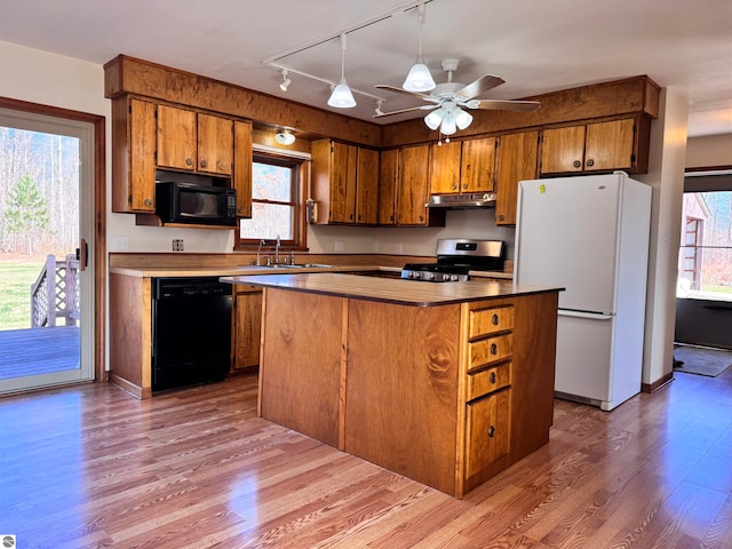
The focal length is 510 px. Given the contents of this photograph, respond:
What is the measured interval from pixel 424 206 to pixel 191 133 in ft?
8.03

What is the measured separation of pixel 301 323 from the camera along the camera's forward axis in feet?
10.0

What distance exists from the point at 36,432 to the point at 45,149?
207 centimetres

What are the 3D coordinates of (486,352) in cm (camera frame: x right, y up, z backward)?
(57, -37, -244)

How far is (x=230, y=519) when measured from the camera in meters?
2.11

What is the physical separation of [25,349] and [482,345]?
3.36 meters

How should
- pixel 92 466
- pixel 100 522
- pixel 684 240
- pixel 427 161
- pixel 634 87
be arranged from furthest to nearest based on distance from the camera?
1. pixel 684 240
2. pixel 427 161
3. pixel 634 87
4. pixel 92 466
5. pixel 100 522

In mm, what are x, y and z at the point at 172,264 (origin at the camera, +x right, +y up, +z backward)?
(-1665, 83, -4398)

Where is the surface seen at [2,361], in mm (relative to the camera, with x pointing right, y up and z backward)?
(-2601, -627, -3668)

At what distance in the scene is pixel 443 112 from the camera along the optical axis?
10.8 feet

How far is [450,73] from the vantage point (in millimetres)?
3623

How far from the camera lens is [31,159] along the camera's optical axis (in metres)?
3.73

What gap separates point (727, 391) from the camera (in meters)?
4.29

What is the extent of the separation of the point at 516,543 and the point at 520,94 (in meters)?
3.66

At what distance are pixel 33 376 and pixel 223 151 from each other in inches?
89.0

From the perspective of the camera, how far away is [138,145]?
12.7 ft

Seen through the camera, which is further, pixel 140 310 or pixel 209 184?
pixel 209 184

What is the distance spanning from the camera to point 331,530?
81.1 inches

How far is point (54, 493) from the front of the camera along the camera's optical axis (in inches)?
89.7

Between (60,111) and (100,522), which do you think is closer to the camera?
(100,522)

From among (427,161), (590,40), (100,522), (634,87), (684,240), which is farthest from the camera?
(684,240)

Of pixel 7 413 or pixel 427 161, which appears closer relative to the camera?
pixel 7 413

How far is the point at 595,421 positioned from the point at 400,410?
1.67m
